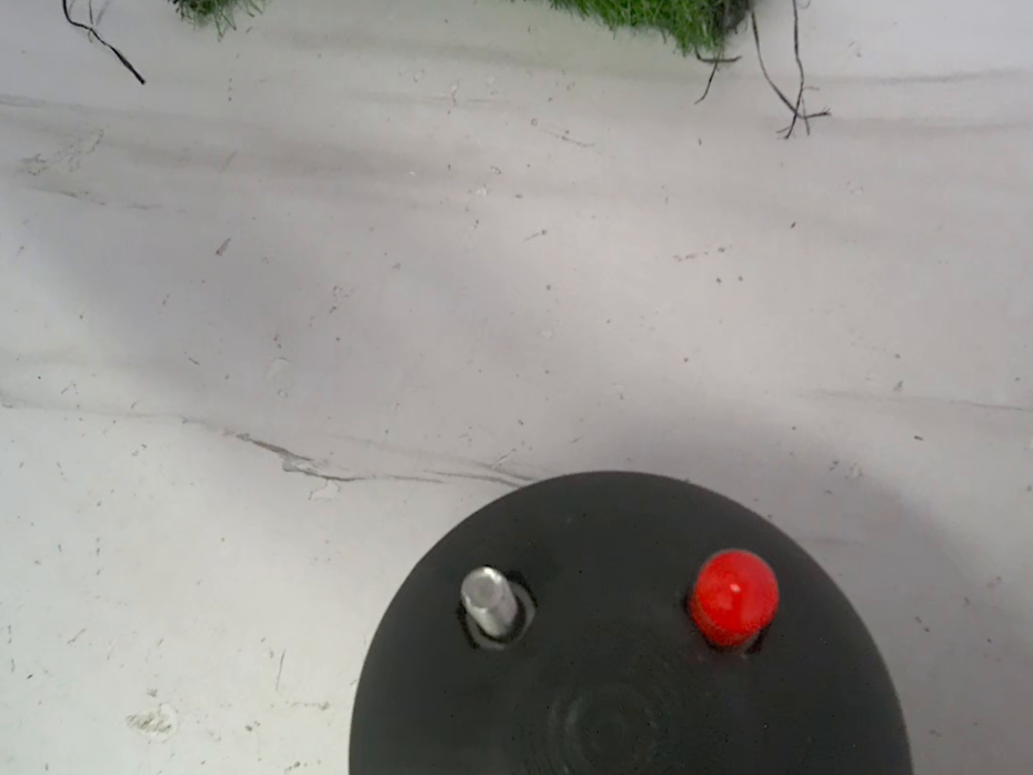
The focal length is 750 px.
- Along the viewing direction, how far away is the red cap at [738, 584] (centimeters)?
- Looks like 11.4 centimeters.
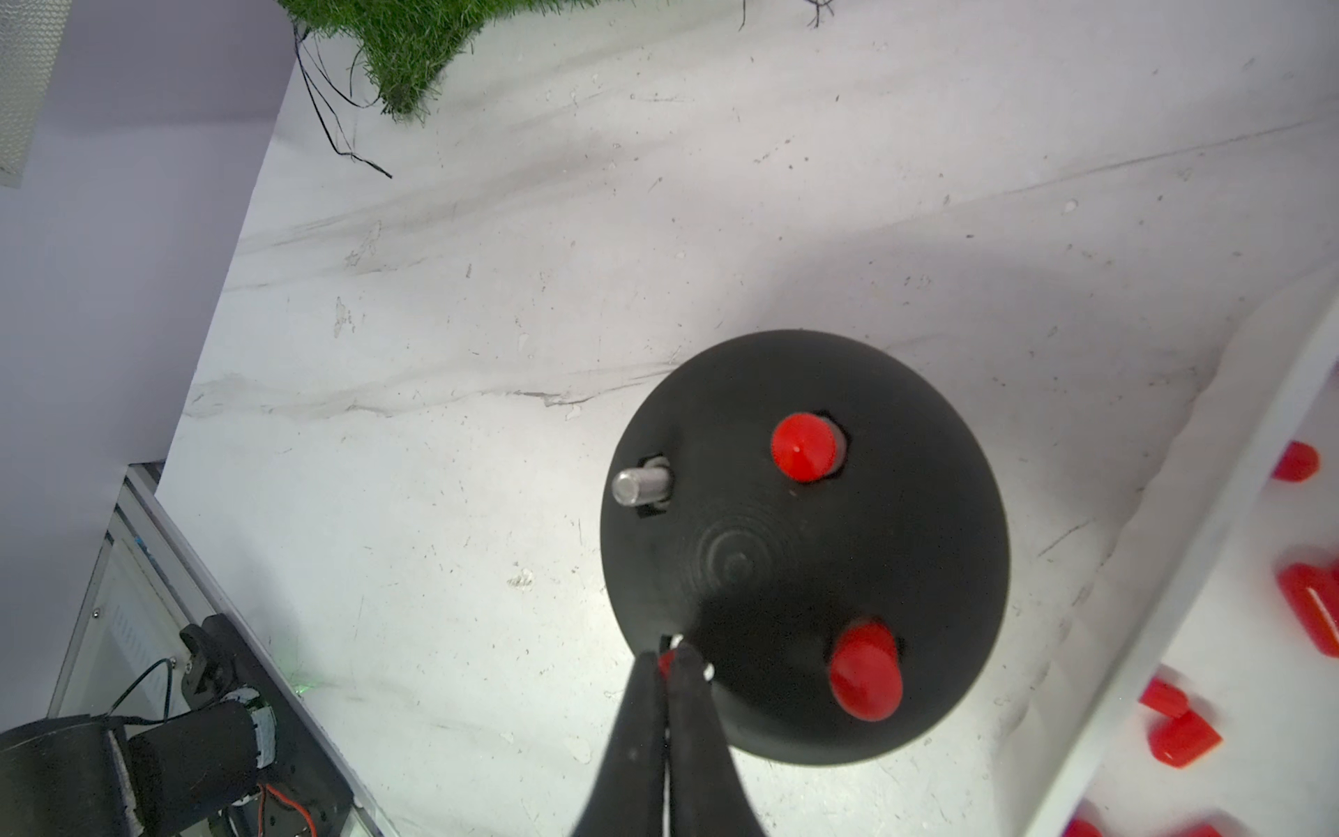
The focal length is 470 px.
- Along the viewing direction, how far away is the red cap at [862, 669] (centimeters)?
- Looks like 8.3 centimeters.
